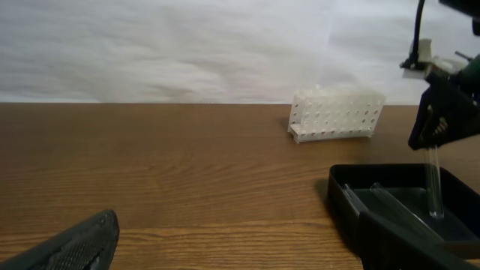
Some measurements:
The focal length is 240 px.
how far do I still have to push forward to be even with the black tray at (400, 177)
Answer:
23.3 centimeters ahead.
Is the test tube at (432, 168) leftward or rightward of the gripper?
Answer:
I'm going with right.
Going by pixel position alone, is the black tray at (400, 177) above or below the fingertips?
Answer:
The black tray at (400, 177) appears above the fingertips in the image.
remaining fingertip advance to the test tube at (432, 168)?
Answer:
Something like 22.0 centimeters.
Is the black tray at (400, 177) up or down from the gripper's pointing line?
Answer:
The gripper should go down.
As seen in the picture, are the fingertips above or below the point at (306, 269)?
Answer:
The fingertips appear above the point at (306, 269) in the picture.
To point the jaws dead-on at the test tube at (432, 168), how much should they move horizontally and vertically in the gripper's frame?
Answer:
Move 27.2 centimeters right and 11.7 centimeters down.
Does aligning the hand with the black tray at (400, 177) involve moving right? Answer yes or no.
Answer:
Yes
